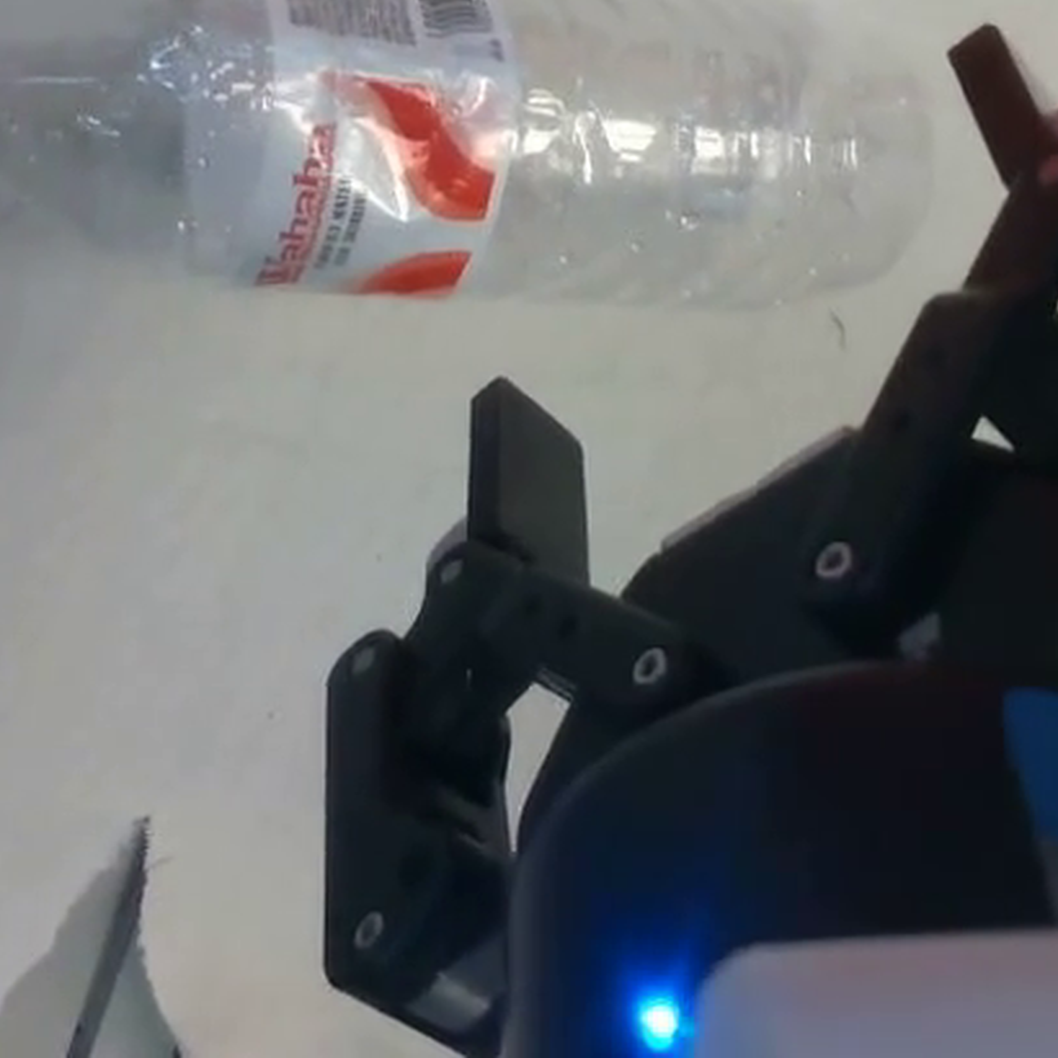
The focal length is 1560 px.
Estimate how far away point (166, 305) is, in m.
0.370
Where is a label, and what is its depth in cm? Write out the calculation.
Position in the image: (398, 83)
Edge pixels: (278, 113), (518, 119)
Apparent span = √((518 − 278)² + (119 − 113)²) = 240 px
Physical span ≈ 4.6 cm
Depth = focal length × physical span / apparent span = 1560 × 4.6 / 240 = 29.9 cm
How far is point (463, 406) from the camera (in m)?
0.423
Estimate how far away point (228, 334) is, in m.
0.381
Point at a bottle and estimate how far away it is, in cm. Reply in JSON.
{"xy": [310, 109], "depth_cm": 28.2}
